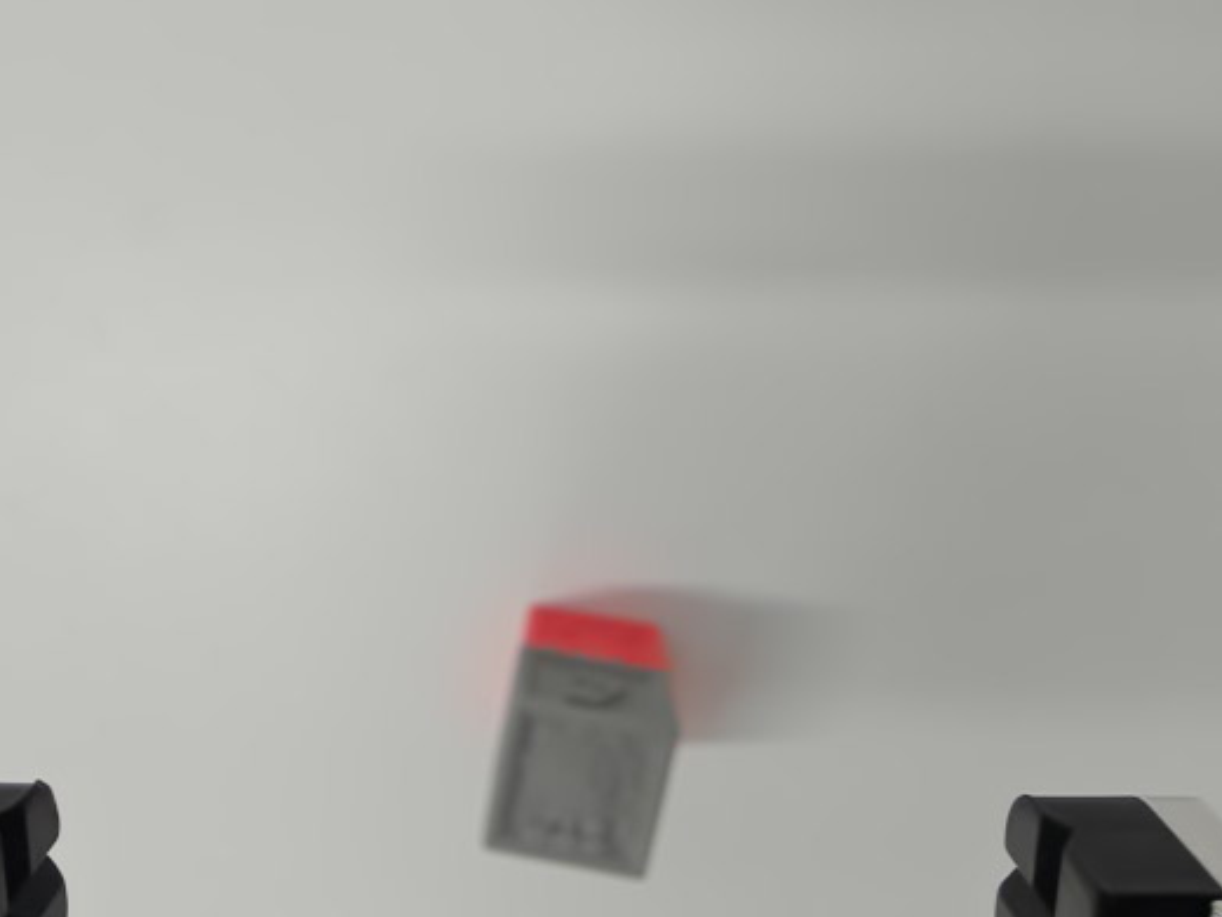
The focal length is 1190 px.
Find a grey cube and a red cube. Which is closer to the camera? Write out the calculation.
Grey cube: pixel (583, 767), depth ≈ 38.3 cm
Red cube: pixel (598, 633), depth ≈ 46.4 cm
Comparison: 38.3 < 46.4
Closer: grey cube
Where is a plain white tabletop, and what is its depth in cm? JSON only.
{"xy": [254, 292], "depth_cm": 45.9}
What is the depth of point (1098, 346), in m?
0.458
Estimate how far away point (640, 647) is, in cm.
45.6
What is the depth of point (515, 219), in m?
0.452
